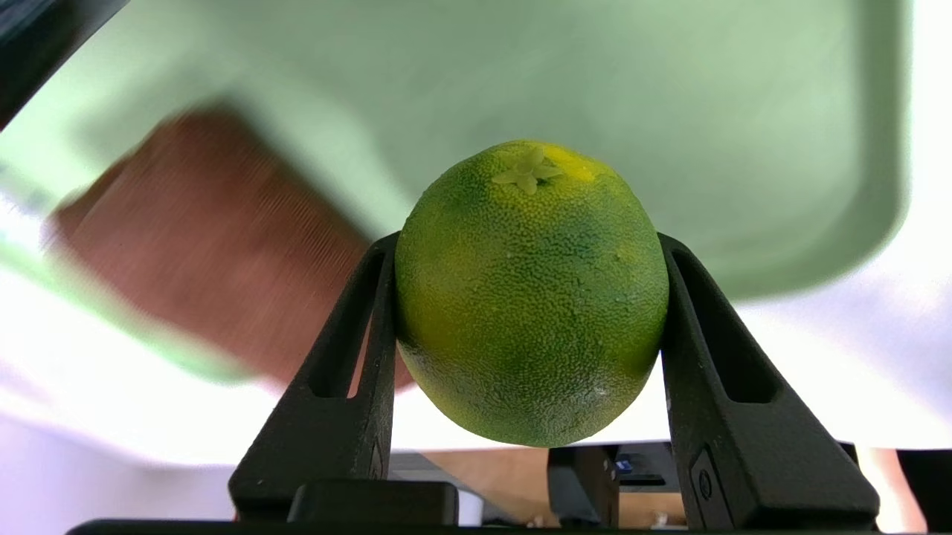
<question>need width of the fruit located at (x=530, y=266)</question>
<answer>~58 mm</answer>
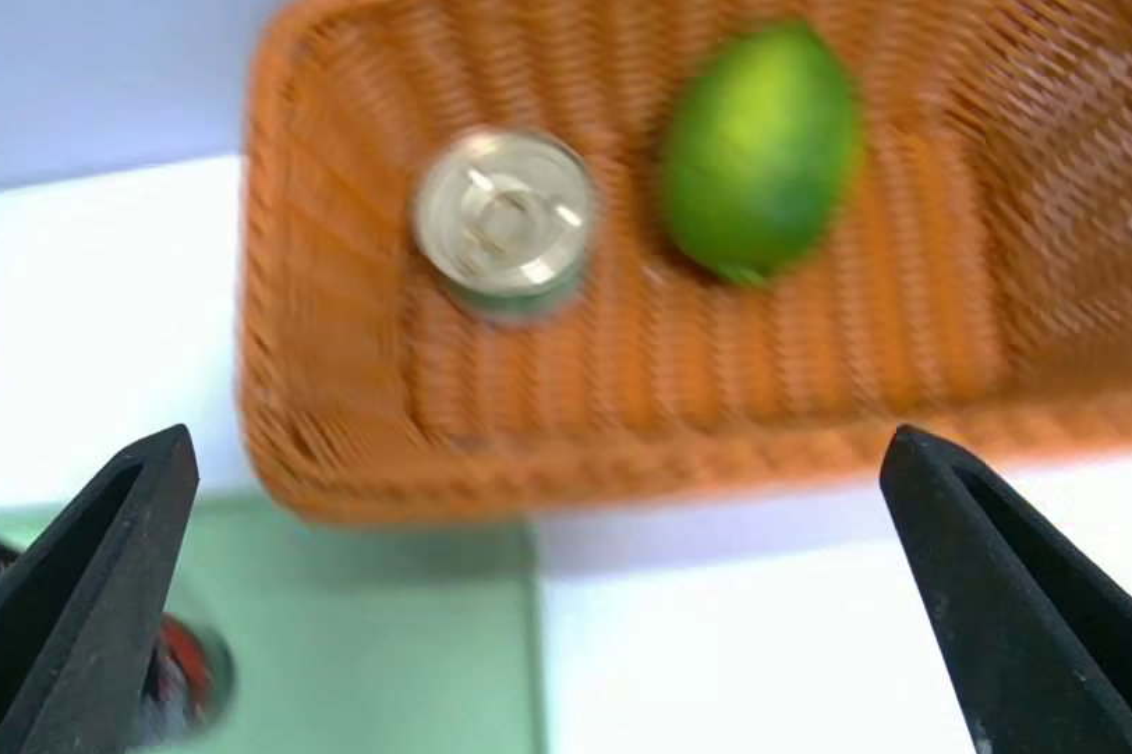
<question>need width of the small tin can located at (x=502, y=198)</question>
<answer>~66 mm</answer>
